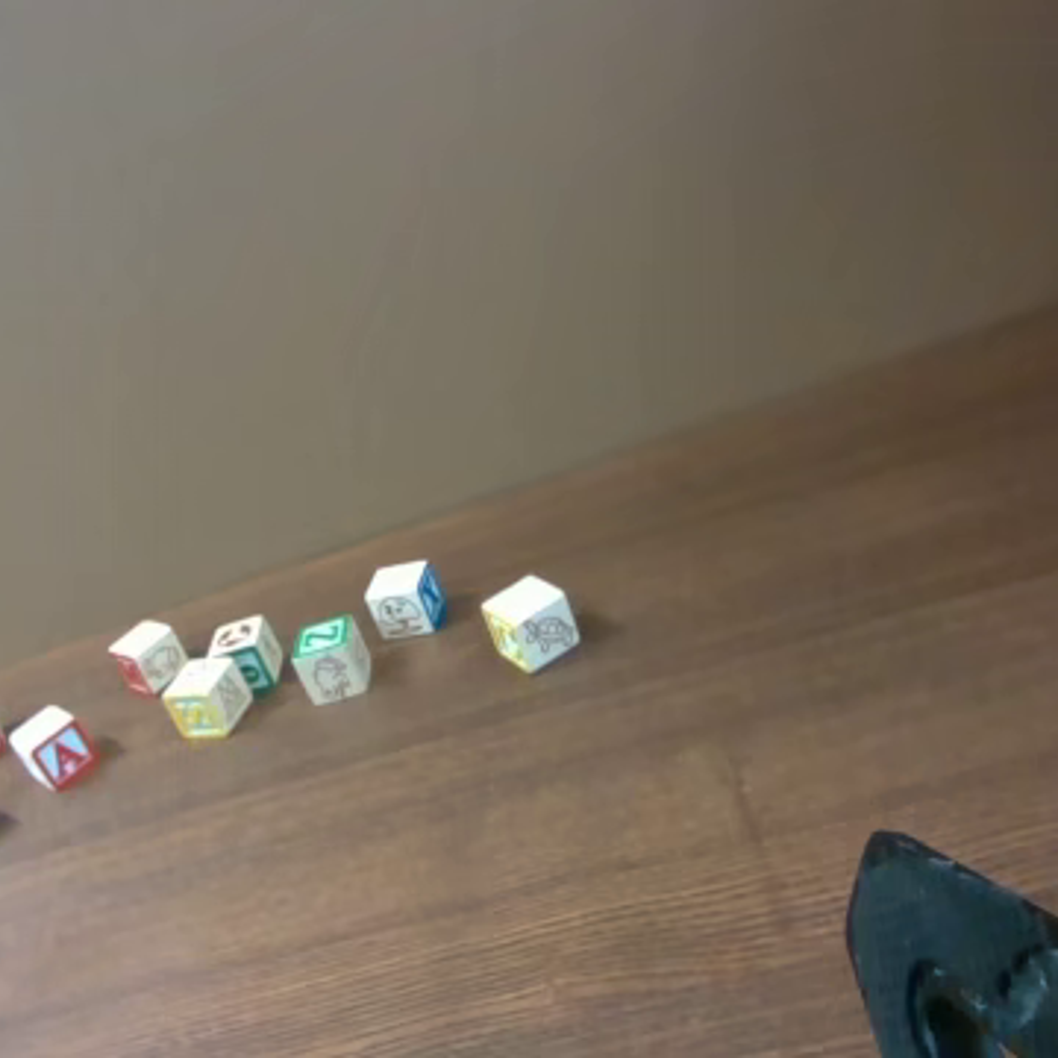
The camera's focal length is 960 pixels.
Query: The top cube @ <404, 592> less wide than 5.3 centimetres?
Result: Yep.
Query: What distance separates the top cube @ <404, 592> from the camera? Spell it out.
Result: Fifty centimetres.
